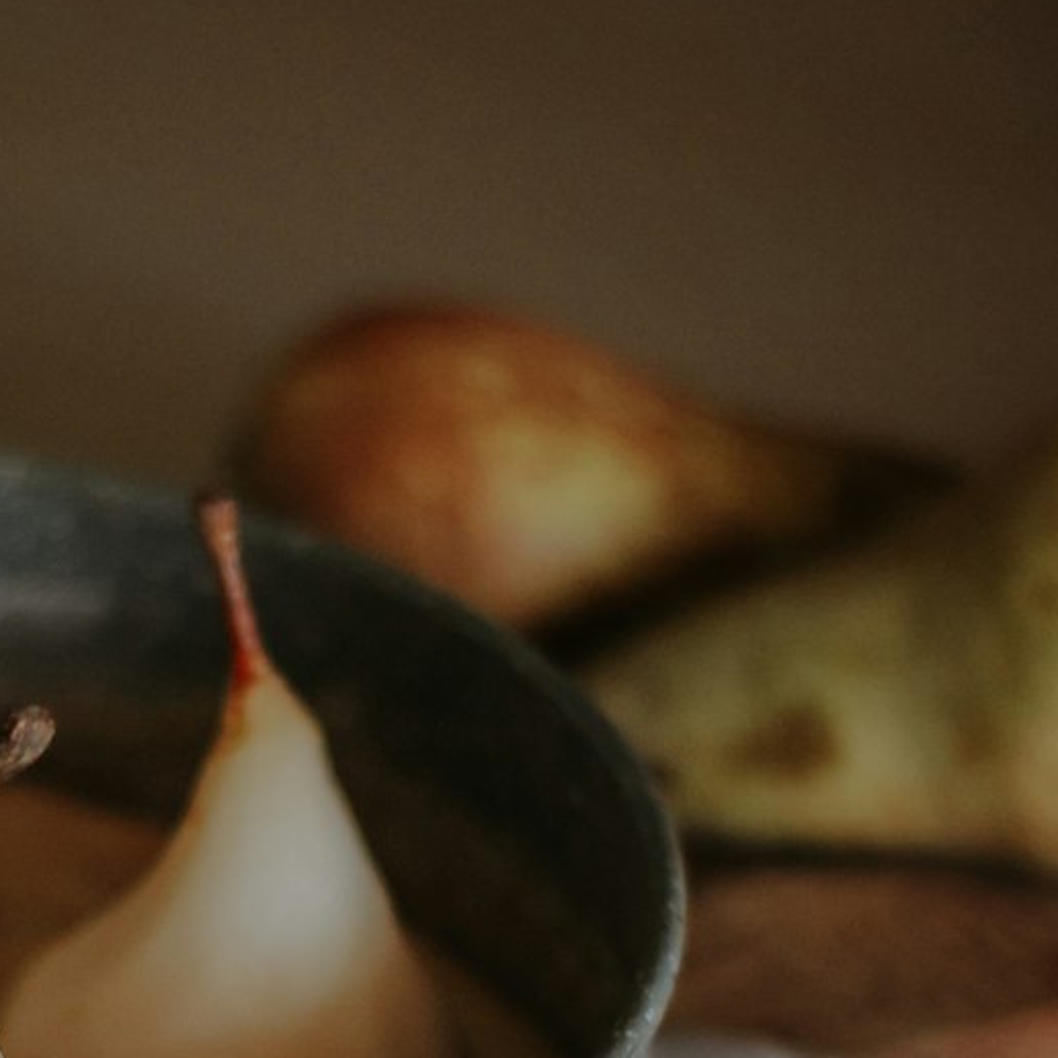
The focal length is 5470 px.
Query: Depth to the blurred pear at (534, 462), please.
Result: Roughly 79.1 cm
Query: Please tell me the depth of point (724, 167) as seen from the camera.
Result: Roughly 105.7 cm
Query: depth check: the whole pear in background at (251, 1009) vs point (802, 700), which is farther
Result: Point (802, 700)
